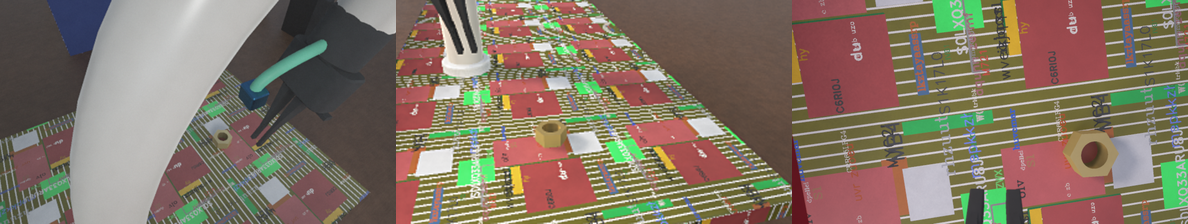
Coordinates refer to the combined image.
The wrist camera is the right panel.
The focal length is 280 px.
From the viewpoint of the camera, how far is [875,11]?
0.243 m

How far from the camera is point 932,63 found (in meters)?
0.249

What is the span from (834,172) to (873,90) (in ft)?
0.270

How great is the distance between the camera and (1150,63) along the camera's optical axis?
26.3 cm

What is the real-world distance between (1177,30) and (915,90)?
252mm

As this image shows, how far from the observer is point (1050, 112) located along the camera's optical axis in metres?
0.259

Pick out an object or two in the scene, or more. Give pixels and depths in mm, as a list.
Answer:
- nut (1102, 157): 255 mm

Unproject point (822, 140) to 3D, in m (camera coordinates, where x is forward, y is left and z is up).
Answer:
(0.247, 0.149, -0.025)

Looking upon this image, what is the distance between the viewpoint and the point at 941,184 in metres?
0.257

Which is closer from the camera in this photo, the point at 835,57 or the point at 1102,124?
the point at 835,57

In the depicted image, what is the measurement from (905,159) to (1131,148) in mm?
214

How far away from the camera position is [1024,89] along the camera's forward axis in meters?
0.257

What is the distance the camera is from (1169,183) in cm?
27.2

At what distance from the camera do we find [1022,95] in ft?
0.842

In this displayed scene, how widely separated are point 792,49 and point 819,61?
2.4 cm

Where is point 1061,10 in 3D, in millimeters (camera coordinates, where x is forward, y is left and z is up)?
(254, -65, 93)
